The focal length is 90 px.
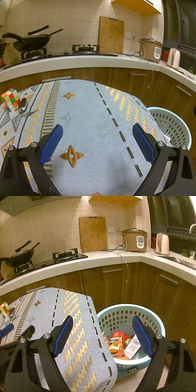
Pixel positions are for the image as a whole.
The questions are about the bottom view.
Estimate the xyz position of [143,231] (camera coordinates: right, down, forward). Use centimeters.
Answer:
(42.7, -60.4, 66.3)

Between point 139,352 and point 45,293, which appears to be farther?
point 45,293

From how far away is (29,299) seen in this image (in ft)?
1.279

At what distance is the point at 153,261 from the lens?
50.1cm

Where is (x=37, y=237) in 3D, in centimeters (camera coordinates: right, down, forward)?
(-68.8, -62.0, 72.0)

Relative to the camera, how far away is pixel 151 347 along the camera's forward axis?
0.195 ft

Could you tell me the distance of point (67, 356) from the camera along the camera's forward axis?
0.542 ft

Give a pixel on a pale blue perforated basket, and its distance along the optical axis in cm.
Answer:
(134, 306), 38.6 cm

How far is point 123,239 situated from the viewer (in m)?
0.795

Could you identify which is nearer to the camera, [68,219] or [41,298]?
[41,298]

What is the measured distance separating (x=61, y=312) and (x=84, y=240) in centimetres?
91.0

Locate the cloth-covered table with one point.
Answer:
(73, 316)

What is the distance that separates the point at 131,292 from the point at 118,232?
822mm

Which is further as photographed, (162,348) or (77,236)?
(77,236)

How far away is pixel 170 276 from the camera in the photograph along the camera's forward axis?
0.415 m

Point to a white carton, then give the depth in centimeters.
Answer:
(132, 348), 34.2 centimeters

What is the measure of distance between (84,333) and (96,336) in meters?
0.031

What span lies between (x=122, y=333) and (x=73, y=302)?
300 mm

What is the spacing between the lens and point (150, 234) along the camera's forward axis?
92.7 cm

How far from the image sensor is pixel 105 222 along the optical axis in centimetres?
87.4
